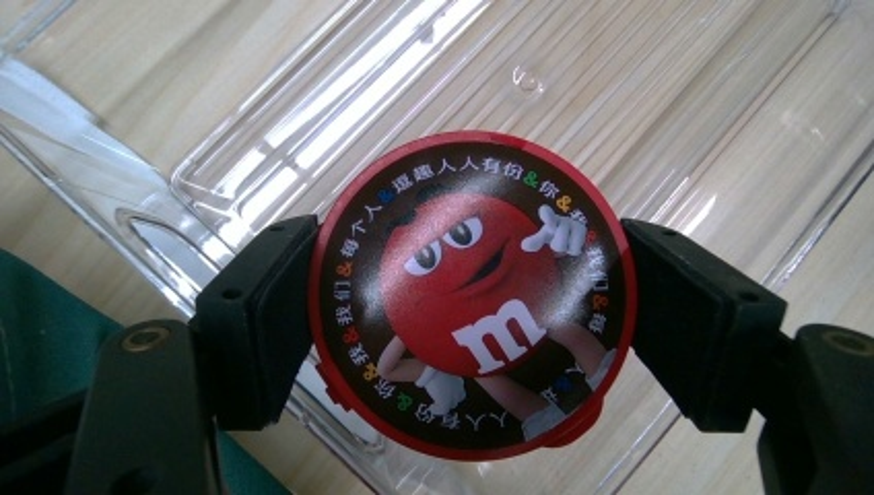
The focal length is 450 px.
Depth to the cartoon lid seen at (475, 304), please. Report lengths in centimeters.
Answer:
approx. 7.6 cm
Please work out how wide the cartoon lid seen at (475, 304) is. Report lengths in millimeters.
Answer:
approx. 57 mm
